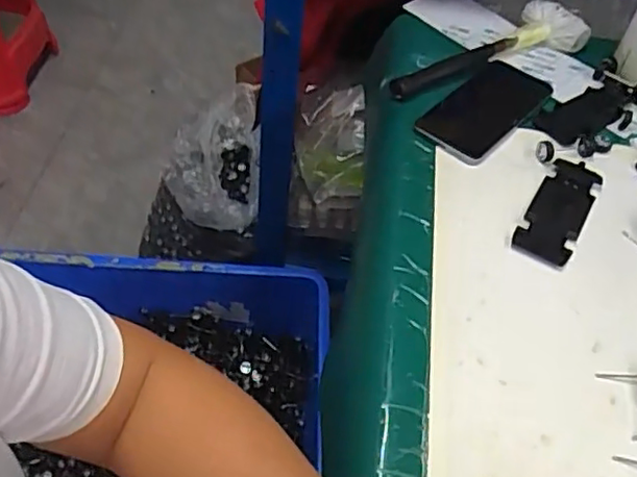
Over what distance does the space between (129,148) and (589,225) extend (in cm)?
140.5

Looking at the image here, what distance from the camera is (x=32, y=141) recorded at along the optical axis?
1.806m

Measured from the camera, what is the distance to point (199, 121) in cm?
134.6

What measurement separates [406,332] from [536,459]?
0.395 feet

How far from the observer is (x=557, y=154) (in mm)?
607

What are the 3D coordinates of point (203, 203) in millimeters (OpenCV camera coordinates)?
(-216, -66, 1199)

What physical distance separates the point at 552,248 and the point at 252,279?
607 mm

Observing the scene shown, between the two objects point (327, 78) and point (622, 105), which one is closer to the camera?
point (622, 105)

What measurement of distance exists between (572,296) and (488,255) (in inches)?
2.81

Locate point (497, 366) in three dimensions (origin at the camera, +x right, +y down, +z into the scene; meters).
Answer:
(0.130, 0.092, 0.465)

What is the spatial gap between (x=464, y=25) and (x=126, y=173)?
1198 mm

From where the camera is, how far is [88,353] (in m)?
0.323

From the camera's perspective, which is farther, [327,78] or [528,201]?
[327,78]

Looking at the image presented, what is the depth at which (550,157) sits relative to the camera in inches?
23.84

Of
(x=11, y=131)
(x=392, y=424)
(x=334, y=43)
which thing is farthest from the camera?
(x=11, y=131)

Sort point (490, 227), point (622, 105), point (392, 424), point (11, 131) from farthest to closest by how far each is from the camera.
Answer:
point (11, 131), point (622, 105), point (490, 227), point (392, 424)

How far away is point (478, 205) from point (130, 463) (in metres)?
0.361

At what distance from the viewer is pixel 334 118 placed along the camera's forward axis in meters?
0.921

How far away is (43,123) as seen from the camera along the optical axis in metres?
1.814

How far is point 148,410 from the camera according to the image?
1.105ft

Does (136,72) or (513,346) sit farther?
(136,72)

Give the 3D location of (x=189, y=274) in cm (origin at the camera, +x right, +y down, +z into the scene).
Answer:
(-21.6, 6.0, 106.4)

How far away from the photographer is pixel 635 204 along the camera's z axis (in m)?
0.581
